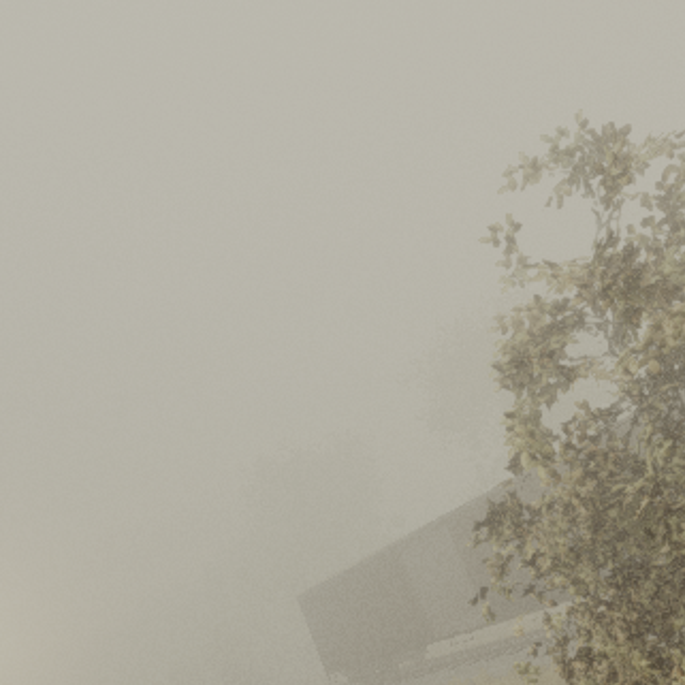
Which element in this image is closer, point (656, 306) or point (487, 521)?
point (656, 306)

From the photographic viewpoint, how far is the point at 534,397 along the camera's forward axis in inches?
330

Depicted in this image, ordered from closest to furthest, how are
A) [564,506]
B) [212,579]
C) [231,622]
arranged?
[564,506] → [231,622] → [212,579]

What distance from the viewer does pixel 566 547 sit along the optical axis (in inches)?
331

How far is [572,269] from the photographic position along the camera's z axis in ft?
24.7

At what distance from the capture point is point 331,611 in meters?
26.8

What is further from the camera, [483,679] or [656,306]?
[483,679]

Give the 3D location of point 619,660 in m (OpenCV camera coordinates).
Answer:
(3.26, 3.74, 7.43)

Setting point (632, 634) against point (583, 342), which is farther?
point (583, 342)

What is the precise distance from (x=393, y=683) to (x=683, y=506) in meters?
21.3

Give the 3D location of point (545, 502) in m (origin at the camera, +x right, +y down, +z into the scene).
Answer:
(2.60, 2.11, 8.53)

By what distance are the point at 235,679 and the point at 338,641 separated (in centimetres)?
2456

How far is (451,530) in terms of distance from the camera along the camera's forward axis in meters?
21.2

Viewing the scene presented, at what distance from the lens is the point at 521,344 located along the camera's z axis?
846 cm

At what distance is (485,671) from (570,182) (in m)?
16.1

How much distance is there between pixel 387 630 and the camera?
24.1 meters

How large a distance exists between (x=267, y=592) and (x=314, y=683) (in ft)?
31.6

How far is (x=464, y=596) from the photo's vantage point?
25.5 m

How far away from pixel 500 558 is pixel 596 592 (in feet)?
4.31

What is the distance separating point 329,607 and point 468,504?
9.59 meters

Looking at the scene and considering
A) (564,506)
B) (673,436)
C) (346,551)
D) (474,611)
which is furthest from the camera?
(346,551)
